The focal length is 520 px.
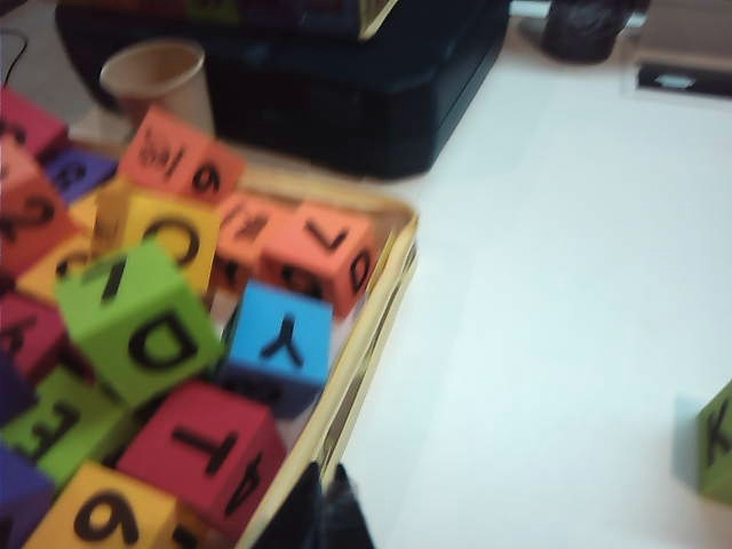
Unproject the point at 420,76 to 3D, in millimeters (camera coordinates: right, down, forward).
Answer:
(32, -145, 379)

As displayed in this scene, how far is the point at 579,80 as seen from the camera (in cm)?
53.2

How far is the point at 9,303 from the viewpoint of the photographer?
0.984 ft

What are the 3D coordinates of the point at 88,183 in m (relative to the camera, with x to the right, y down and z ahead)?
(-0.204, -0.065, 0.370)

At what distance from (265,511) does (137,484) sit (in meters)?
0.059

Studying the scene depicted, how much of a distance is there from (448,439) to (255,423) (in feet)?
0.358

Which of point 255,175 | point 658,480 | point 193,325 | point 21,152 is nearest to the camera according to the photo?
point 193,325

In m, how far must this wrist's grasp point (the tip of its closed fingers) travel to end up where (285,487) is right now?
0.146

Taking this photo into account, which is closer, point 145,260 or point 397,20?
point 145,260

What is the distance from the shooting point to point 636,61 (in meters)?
0.554

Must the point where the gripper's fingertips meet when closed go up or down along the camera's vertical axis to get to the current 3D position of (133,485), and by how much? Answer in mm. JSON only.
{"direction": "down", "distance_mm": 54}

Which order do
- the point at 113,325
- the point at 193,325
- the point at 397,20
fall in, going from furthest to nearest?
1. the point at 397,20
2. the point at 193,325
3. the point at 113,325

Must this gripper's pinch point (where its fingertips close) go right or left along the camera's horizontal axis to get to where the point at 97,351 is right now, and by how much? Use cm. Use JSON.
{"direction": "left", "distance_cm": 10.7}

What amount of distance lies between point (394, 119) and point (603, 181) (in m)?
0.182

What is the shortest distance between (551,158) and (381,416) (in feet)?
0.921

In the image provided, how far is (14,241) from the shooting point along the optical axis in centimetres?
30.6

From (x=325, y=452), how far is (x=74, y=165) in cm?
28.4

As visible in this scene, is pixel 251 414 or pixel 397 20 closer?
pixel 251 414

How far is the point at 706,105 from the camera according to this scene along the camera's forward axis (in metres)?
0.494

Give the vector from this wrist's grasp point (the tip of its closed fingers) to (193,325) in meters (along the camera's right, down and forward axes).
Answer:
(-0.075, -0.015, 0.146)

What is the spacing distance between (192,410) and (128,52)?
0.301 metres

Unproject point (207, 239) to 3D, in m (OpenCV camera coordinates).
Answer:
(-0.096, -0.021, 0.296)

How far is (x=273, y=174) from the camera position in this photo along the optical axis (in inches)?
14.93

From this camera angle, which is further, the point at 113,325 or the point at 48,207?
the point at 48,207

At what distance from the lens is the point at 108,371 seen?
22.5cm

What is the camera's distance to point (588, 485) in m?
0.269

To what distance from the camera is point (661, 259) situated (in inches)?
14.57
